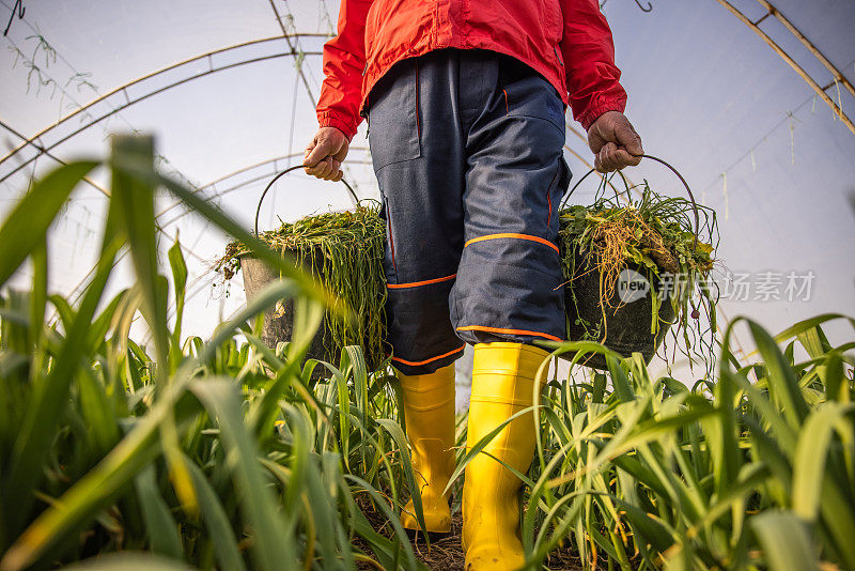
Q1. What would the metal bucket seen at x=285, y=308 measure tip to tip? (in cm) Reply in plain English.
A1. Approximately 40.0 centimetres.

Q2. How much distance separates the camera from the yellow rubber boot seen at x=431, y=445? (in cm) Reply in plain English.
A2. Its depth is about 110.6 centimetres.

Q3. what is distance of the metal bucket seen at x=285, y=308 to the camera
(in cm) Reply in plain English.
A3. Around 114.9 centimetres.

